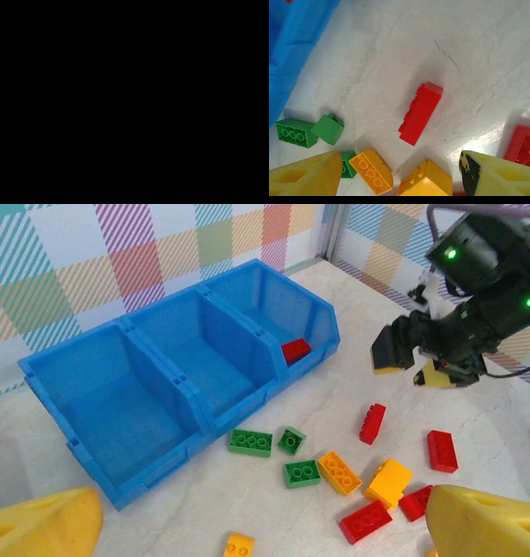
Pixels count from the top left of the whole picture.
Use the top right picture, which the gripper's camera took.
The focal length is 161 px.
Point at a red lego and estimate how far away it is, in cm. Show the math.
Location: (420, 113)
Opposite edges: (405, 141), (433, 84)
Size in the image = sqrt((433 - 405)^2 + (141 - 84)^2) = 64 px
True size: about 6.9 cm
Distance from the camera = focal length * true size / size in the image = 161 * 6.9 / 64 = 17.4 cm
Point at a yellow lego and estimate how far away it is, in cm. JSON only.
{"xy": [426, 180], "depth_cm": 17.9}
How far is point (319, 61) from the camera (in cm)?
21.8
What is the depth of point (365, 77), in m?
0.203
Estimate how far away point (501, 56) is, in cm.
15.1
